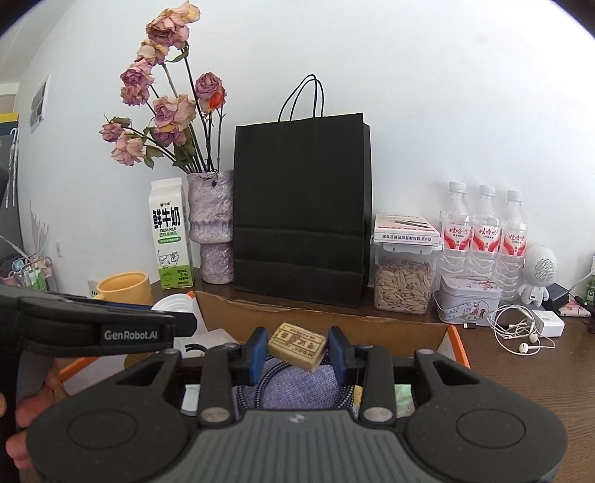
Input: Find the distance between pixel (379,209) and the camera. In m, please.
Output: About 0.52 m from the camera.
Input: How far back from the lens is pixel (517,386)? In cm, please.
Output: Around 23 cm.
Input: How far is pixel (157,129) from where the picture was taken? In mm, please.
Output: Looks like 414 mm.
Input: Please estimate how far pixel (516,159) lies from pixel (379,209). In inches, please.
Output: Approximately 12 in.
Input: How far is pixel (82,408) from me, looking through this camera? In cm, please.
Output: 5 cm.
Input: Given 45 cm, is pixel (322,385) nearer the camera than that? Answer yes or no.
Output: yes
